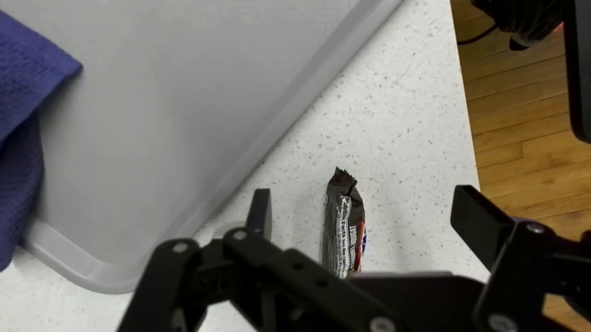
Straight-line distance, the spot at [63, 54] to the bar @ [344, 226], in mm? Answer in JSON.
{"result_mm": 236}
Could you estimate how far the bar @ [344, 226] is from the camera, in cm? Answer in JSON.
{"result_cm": 24.5}
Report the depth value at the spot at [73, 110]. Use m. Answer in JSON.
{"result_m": 0.259}
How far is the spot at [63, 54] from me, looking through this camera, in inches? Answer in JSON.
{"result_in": 9.4}
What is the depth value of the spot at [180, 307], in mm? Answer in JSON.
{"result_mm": 85}
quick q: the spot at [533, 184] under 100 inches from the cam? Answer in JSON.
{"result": true}
